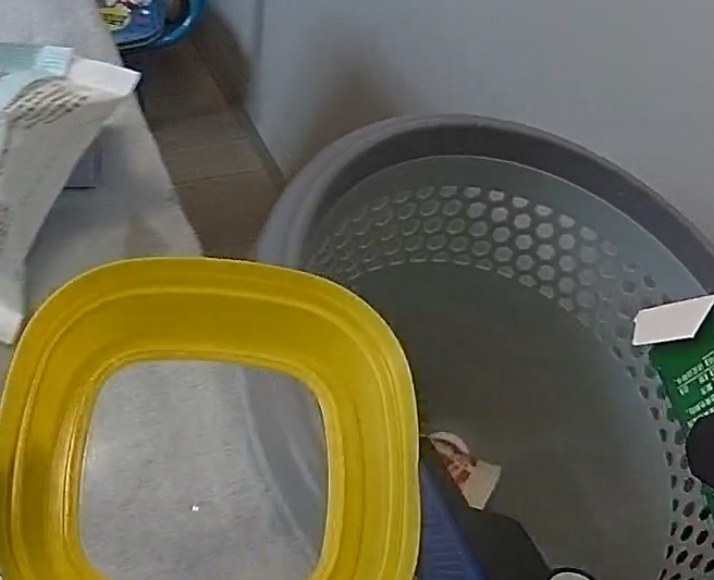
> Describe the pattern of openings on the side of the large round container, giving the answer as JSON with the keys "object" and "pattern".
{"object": "large round container", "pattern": "rows of honeycomb-like holes"}
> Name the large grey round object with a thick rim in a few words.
A plastic basket or bin
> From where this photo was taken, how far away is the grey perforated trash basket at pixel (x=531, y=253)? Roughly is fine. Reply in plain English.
I'd estimate 372 mm.
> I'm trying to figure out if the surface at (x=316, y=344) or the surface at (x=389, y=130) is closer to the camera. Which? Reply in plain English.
The nearer one is the surface at (x=316, y=344).
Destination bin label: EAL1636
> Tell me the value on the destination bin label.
The destination bin label is EAL1636.
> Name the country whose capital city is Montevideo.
Montevideo is the capital of Uruguay.
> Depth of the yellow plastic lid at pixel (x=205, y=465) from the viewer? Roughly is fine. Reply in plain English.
I'd say 202 mm.
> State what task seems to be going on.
A yellow-rimmed plastic item seems to be being held over or moved near a large basket, perhaps to be dropped in.
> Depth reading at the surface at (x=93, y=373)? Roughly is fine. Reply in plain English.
It's roughly 114 mm from the lens.
